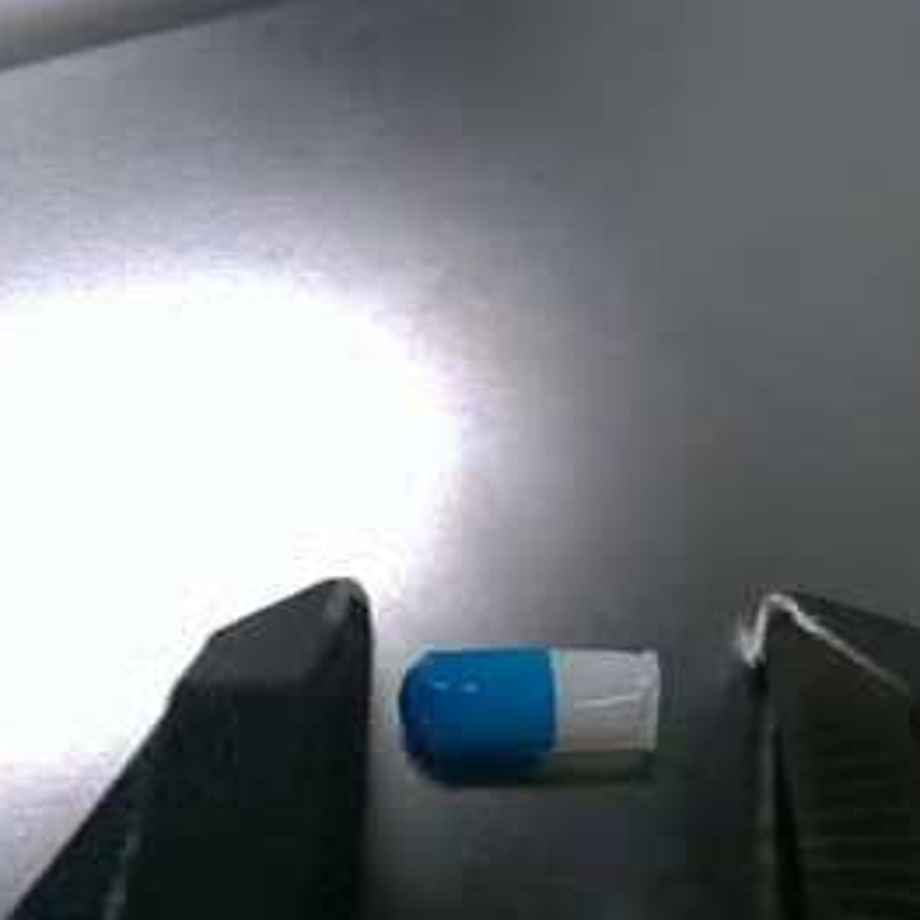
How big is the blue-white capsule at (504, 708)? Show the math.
Real size: about 1.9 cm
Edges: (404, 708), (655, 708)
Size in pixels = 655 - 404 = 251 px
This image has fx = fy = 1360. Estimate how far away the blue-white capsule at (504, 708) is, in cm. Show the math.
Depth = focal length * real size / size in pixels = 1360 * 1.9 / 251 = 10.3 cm
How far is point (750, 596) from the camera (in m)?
0.106
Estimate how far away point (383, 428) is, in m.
0.109
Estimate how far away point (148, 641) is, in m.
0.102
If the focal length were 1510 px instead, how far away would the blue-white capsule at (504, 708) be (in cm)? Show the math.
Depth = focal length * real size / size in pixels = 1510 * 1.9 / 251 = 11.4 cm
